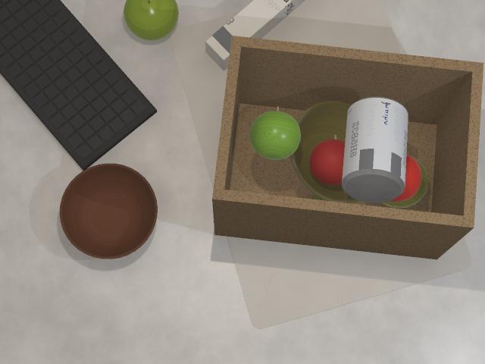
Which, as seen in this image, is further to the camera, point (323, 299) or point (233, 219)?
point (323, 299)

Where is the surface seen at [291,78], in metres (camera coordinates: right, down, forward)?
(0.062, -0.131, 1.335)

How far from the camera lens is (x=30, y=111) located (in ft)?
4.776

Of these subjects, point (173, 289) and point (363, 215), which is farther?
point (173, 289)

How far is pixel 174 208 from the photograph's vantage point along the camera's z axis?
142.6 centimetres

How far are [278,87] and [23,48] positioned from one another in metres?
0.367

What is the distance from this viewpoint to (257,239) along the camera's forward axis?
1412mm

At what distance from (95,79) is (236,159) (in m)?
0.224

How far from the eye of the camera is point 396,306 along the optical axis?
139.8 cm

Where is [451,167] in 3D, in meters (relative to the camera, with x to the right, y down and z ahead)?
(0.260, -0.018, 1.312)

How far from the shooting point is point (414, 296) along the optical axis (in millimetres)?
1402

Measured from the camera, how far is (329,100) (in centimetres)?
140.3

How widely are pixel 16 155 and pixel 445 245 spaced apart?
1.932ft

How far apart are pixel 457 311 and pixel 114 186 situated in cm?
48.8

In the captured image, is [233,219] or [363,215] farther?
[233,219]

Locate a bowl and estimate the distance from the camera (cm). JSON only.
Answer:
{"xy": [108, 211], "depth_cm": 142.0}

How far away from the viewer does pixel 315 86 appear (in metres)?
1.356

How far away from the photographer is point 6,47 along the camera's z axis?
4.787 ft
